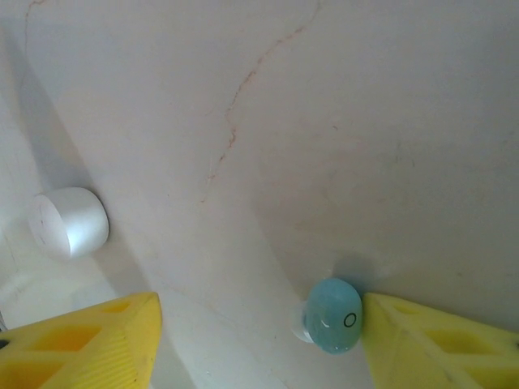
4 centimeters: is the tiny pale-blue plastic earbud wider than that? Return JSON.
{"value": false}
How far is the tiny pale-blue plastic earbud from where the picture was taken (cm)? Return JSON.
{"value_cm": 8.5}
